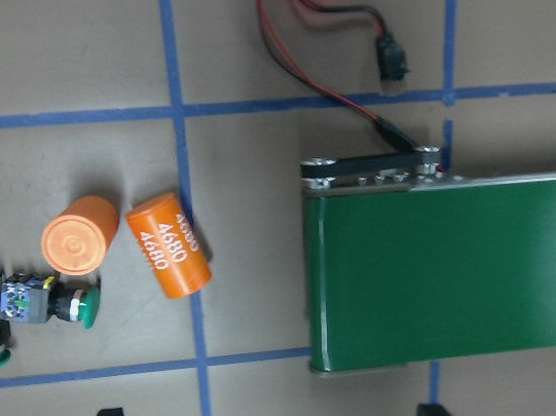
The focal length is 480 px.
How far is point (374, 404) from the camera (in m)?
0.50
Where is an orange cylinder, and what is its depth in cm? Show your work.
Location: (159, 224)
Opposite edges: (147, 201), (193, 292)
Span in pixels = √((193 − 147)² + (292 − 201)²) = 102 px
Physical span ≈ 8.4 cm
Depth = focal length × physical span ÷ span in pixels = 480 × 8.4 ÷ 102 = 39.5 cm
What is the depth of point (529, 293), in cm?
40.1
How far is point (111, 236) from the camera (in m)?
0.38
